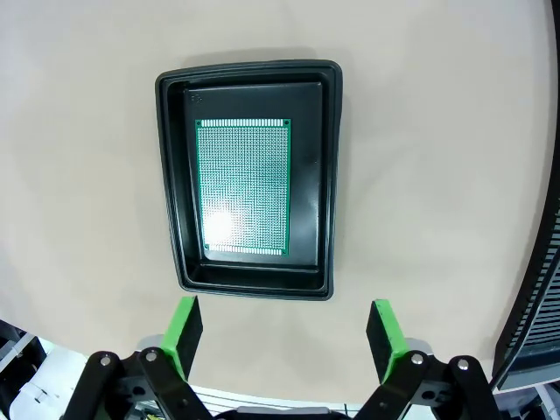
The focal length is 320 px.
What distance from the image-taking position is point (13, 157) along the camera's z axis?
28.2 cm

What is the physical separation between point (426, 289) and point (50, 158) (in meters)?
0.422

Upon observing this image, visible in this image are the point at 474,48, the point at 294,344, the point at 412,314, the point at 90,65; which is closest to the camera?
the point at 474,48

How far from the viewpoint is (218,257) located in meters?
0.291

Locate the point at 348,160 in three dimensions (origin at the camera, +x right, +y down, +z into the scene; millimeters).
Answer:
(55, -46, 247)

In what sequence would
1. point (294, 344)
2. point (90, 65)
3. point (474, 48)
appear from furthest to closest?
point (294, 344) → point (90, 65) → point (474, 48)

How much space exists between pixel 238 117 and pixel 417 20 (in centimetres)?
16.9

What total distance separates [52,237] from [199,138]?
0.240 meters

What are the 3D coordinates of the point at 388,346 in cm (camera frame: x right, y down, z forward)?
(3.8, 4.6, 10.0)

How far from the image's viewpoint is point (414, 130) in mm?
232

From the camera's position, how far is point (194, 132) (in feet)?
0.822

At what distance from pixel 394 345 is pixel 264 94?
20.3cm

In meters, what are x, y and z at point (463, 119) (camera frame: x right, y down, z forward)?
(0.153, -0.082, 0.223)

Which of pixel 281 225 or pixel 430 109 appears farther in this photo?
pixel 281 225

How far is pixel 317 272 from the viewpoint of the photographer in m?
0.278

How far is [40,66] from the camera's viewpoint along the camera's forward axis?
0.791ft

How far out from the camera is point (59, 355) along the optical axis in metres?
0.548

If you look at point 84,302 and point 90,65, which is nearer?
point 90,65

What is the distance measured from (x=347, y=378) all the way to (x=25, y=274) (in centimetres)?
46.7

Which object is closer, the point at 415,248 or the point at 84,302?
the point at 415,248

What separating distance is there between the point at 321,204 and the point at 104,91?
0.228m

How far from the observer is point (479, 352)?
302mm

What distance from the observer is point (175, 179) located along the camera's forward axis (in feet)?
0.789
